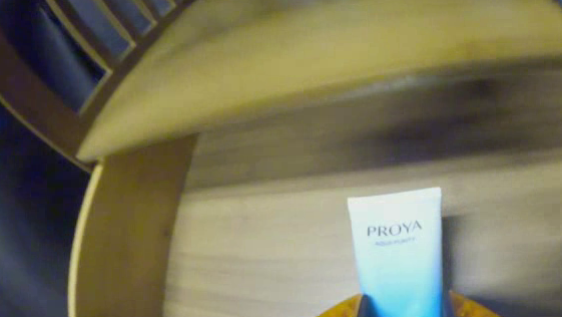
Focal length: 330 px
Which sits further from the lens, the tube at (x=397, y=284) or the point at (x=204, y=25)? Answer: the point at (x=204, y=25)
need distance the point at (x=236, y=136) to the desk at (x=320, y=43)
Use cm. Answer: 20.1 centimetres
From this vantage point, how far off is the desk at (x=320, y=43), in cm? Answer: 16.9 centimetres
